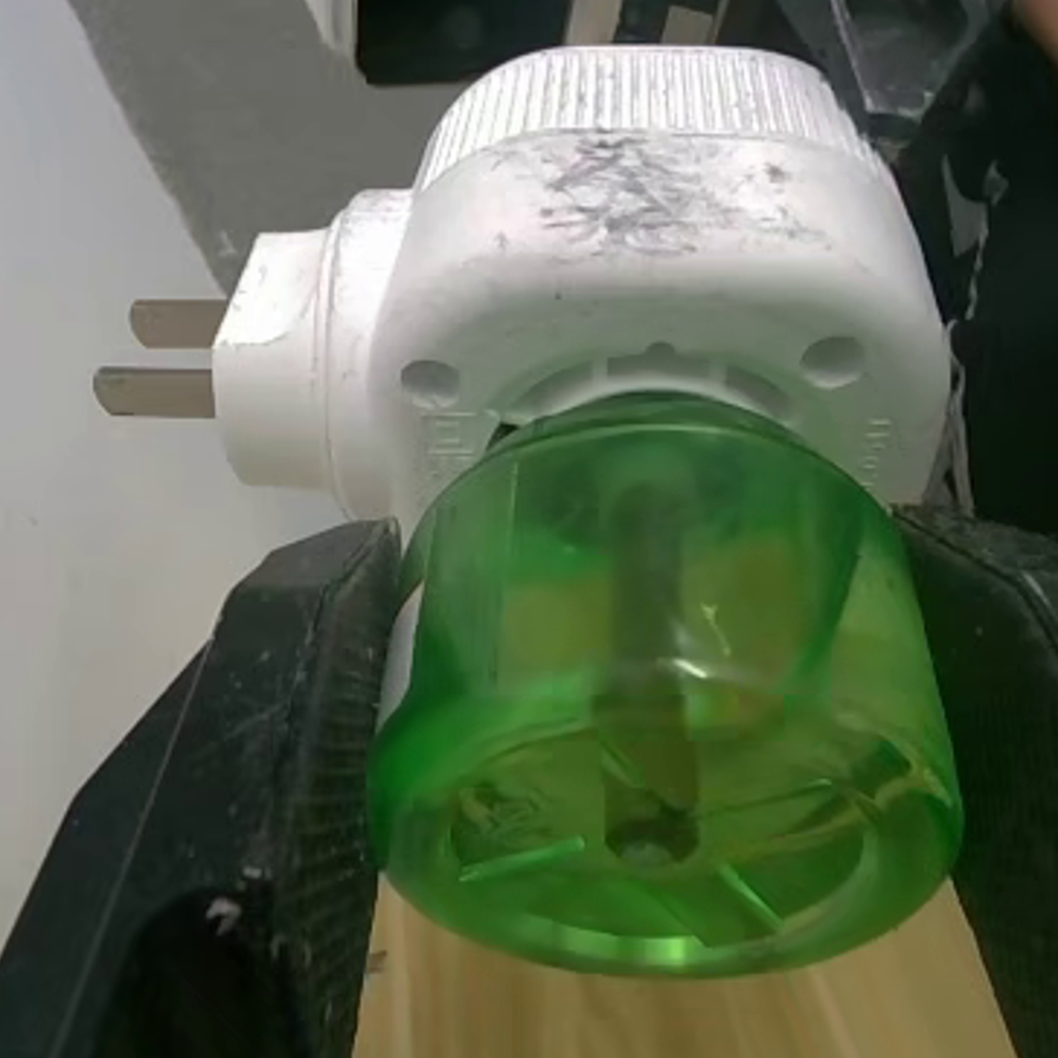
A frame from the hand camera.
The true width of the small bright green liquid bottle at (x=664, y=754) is 3.6 cm.
